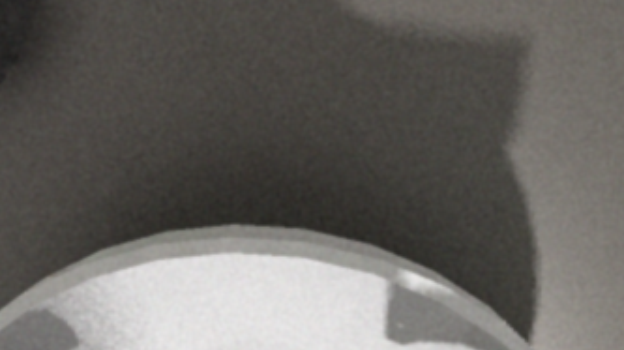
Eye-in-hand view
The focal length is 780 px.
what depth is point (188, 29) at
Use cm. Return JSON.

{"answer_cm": 18.1}

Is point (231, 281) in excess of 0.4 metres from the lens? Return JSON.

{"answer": false}

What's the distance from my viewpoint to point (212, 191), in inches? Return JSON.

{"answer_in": 7.5}

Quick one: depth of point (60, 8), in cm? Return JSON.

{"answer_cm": 17.9}

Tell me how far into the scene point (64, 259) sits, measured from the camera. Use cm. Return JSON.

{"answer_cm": 19.5}

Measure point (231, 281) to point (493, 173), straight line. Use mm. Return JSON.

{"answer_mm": 68}

